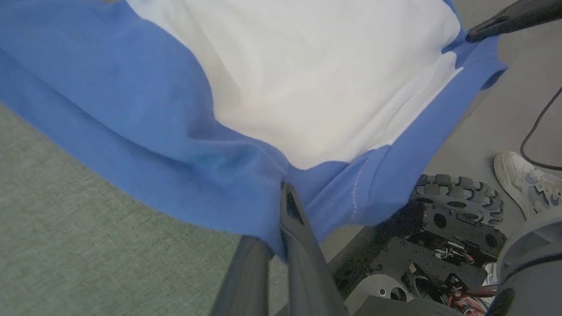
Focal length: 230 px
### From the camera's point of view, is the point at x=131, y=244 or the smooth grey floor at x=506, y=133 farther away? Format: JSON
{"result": "smooth grey floor at x=506, y=133"}

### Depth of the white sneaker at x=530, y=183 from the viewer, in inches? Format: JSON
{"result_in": 21.9}

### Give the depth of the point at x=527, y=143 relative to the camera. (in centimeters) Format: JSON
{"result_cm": 64.3}

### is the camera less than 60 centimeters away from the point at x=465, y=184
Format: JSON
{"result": true}

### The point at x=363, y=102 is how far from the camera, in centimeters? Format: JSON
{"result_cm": 17.1}

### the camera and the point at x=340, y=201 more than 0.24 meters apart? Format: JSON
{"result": false}

